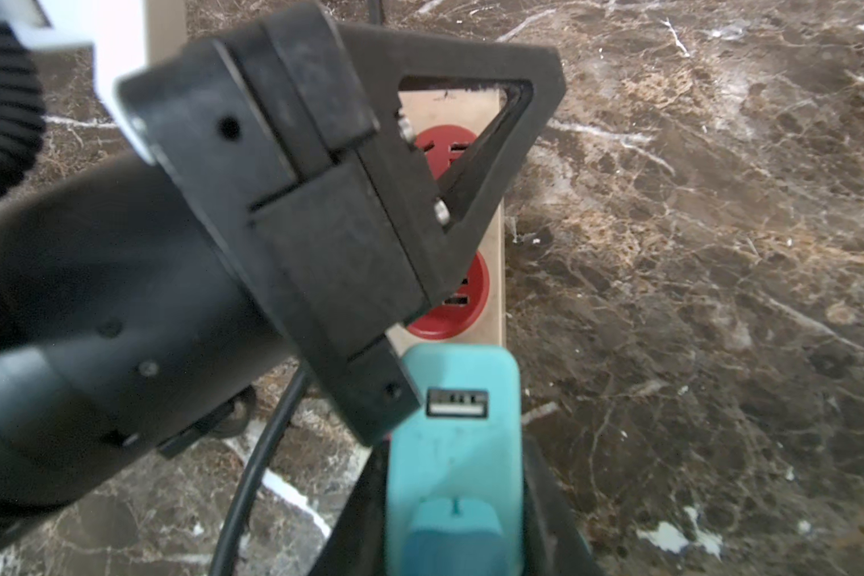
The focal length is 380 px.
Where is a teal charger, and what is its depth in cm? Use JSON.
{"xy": [453, 535], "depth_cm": 6.4}
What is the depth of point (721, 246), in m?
0.153
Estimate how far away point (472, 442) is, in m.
0.073
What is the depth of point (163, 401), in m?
0.072
